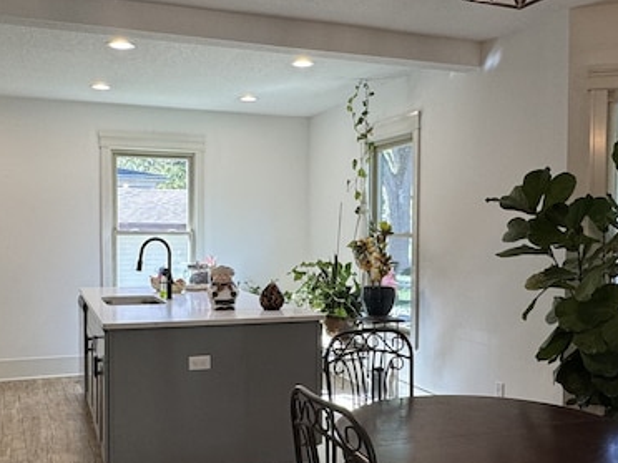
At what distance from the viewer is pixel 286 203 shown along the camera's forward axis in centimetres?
724

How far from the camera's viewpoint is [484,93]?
4.37 metres

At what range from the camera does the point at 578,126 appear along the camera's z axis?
3642 millimetres

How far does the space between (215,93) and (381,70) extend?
164 cm

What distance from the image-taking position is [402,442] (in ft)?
6.67

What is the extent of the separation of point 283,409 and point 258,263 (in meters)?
3.38

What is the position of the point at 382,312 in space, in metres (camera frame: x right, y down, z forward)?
(0.56, 0.62, 5.03)

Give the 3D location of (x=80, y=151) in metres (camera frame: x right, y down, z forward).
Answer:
(-2.18, -0.76, 6.44)

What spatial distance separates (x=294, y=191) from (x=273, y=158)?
1.39 feet

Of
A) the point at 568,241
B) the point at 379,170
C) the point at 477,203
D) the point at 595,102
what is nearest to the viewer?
the point at 568,241

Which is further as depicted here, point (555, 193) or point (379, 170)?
point (379, 170)

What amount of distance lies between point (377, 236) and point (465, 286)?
1.00m

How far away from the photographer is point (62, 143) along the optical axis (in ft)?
20.9

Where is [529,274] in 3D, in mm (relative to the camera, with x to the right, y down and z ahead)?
(1291, 255, 3904)

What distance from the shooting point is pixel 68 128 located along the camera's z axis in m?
6.40

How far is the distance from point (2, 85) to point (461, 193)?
3.91m

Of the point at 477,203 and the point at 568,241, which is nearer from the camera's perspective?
the point at 568,241

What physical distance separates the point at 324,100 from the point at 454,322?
2692 millimetres

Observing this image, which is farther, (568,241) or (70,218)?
(70,218)

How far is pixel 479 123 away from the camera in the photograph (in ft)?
14.5

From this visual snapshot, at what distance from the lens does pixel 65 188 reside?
6384 millimetres

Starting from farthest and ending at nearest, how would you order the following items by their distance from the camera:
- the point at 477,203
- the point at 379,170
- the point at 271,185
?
the point at 271,185, the point at 379,170, the point at 477,203

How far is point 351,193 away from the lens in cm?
626
